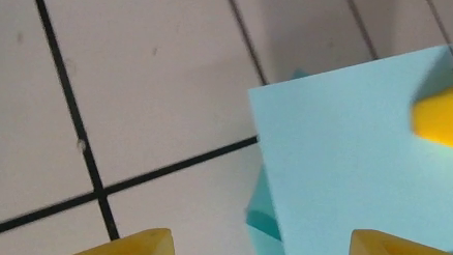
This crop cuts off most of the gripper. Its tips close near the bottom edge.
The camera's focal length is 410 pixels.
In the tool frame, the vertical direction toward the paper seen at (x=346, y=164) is down.
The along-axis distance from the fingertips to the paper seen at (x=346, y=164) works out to 8.2cm.
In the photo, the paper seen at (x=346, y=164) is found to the right of the gripper.
